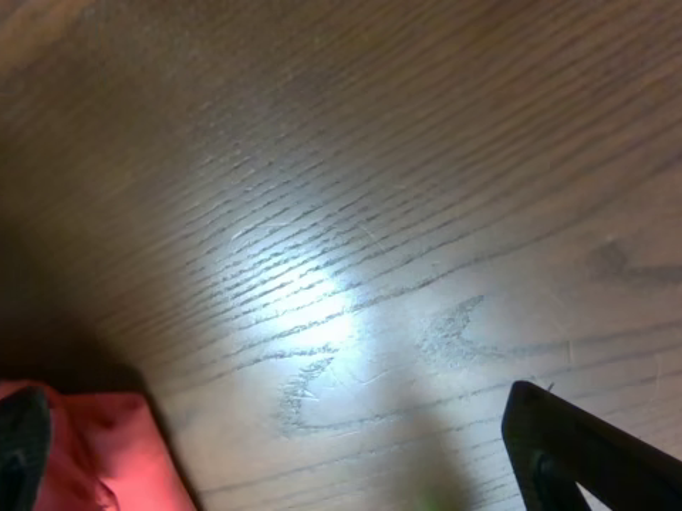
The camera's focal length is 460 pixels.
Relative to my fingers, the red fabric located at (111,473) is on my left.
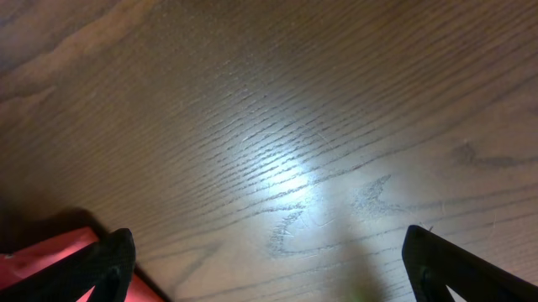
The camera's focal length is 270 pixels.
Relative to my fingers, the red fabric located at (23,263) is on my left.
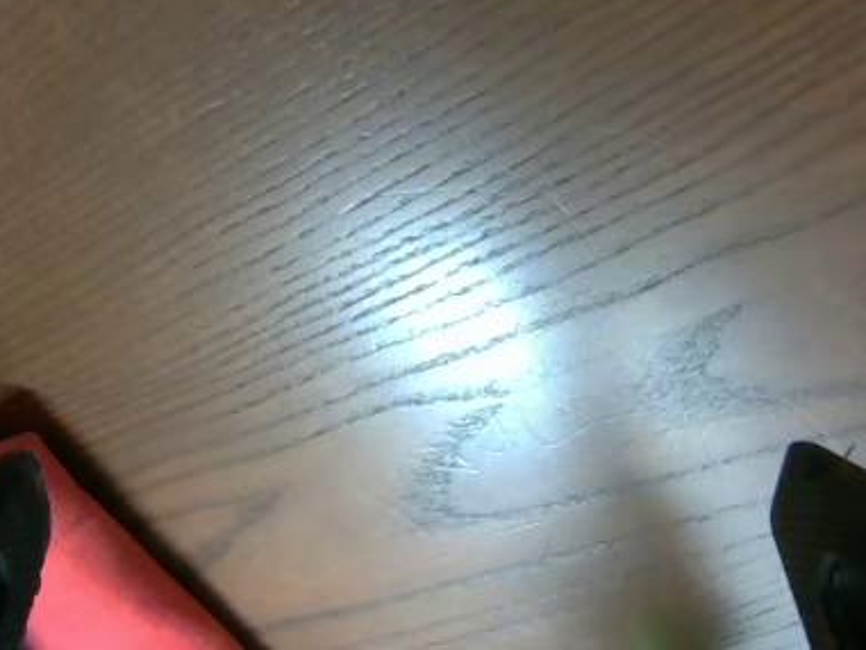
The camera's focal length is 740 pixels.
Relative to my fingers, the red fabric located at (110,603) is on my left.
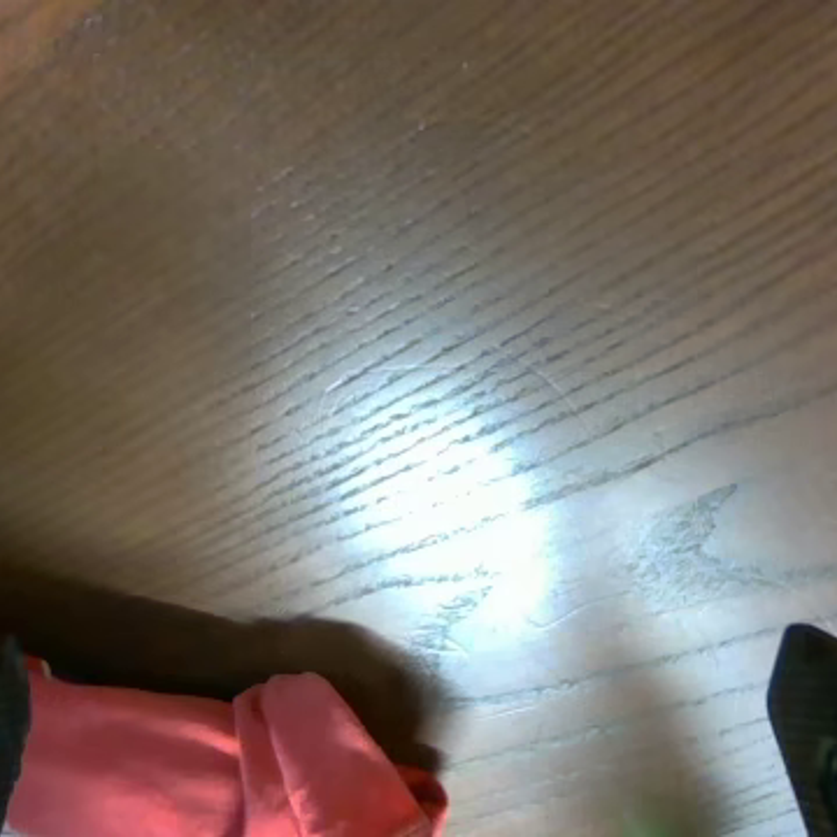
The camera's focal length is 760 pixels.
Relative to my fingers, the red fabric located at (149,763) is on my left.
